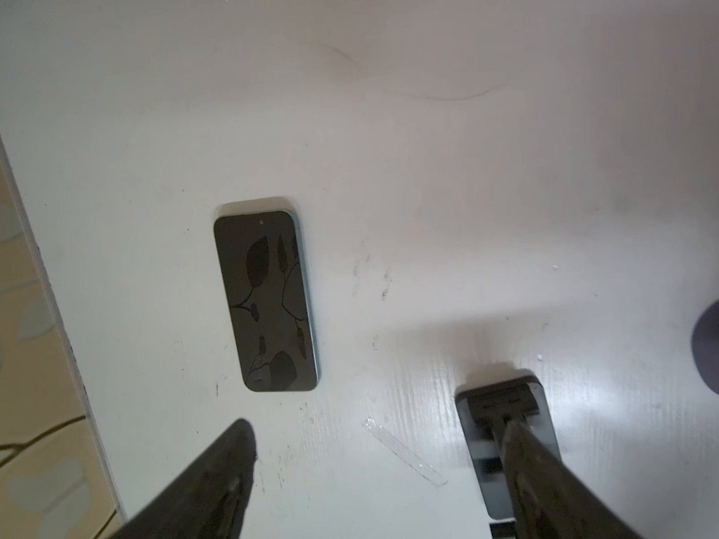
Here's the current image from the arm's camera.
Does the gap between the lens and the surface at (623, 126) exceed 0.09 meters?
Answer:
yes
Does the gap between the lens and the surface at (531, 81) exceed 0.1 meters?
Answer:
yes
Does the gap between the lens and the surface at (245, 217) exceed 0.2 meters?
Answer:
yes
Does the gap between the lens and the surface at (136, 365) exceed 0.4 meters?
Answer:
no
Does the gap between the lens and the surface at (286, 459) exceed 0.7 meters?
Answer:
no
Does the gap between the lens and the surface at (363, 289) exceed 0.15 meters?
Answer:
yes
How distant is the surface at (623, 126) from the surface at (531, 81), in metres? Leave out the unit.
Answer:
0.069
